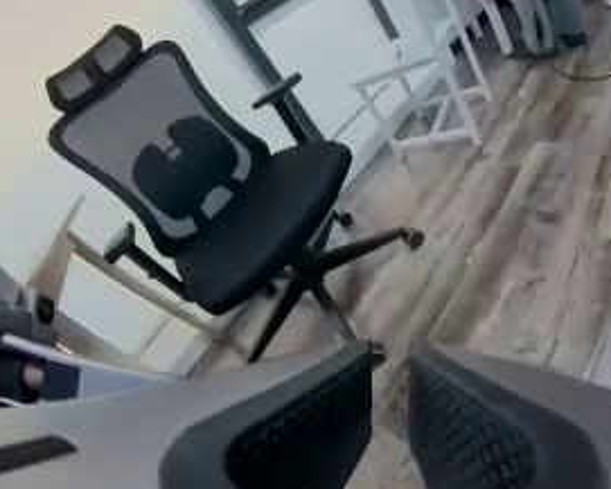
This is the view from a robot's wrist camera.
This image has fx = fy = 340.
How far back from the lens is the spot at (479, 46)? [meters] 1.74 meters
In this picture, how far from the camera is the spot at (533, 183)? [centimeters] 89 centimeters
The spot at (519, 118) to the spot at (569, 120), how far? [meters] 0.21 meters
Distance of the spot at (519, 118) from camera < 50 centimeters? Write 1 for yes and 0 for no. 0
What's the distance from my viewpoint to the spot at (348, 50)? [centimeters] 177 centimeters
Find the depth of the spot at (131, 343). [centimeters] 159 centimeters
